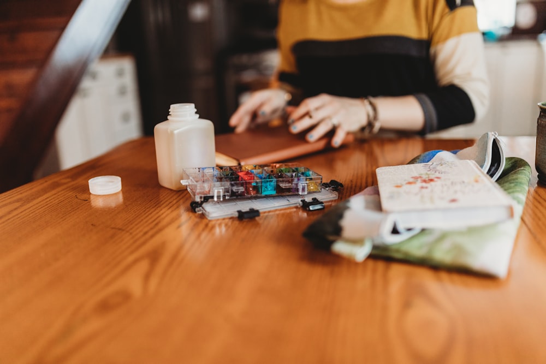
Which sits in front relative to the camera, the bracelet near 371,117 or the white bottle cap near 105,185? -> The white bottle cap is nearer the lens.
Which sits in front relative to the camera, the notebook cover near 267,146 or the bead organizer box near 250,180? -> The bead organizer box is nearer the lens.
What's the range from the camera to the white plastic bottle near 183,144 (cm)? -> 73.3 centimeters, roughly.
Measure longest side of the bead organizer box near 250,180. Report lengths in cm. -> 13.3 centimeters, roughly.
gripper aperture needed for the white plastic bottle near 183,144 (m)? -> Just about 0.064 meters.
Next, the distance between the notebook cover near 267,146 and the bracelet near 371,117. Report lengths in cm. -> The distance is about 17.0 centimeters.
